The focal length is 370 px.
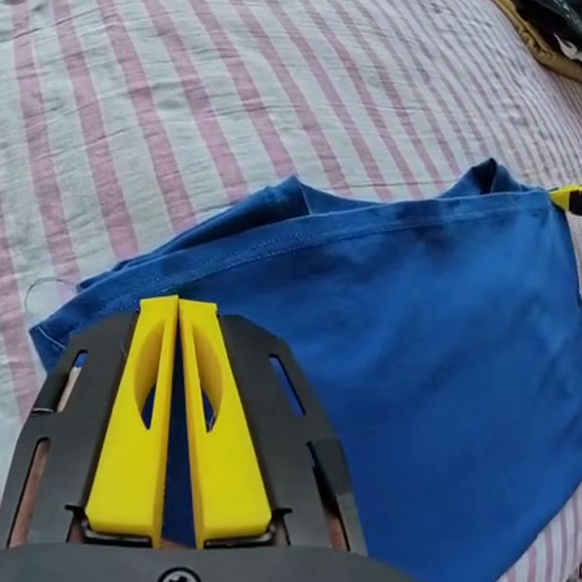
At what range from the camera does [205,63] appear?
0.26 meters

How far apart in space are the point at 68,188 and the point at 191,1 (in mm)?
223

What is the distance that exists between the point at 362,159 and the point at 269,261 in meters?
0.13

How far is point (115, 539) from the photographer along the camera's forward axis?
53mm

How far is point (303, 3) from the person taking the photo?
1.080 feet

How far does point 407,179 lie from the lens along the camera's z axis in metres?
0.32

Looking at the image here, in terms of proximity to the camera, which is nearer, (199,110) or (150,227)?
(150,227)

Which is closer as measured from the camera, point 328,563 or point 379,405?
point 328,563

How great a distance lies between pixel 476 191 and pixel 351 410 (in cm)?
25.8

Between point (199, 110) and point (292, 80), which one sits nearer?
point (199, 110)

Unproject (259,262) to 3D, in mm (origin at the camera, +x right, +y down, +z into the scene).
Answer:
(-19, -17, 226)

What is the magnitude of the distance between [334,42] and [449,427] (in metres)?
0.35

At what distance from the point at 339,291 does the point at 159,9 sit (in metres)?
0.28

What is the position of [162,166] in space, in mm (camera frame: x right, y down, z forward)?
(-81, -84, 224)

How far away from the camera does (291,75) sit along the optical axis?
0.29 m

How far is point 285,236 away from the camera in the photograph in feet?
0.76

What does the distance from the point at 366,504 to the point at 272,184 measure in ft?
0.75

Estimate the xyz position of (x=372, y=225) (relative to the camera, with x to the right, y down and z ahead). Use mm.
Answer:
(60, -46, 267)

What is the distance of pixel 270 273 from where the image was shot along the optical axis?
228 mm

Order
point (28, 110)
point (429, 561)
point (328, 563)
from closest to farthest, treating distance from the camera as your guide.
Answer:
point (328, 563) → point (28, 110) → point (429, 561)

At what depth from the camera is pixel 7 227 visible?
7.02 inches

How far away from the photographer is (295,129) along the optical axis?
0.895 feet

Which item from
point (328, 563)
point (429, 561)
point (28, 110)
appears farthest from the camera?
point (429, 561)
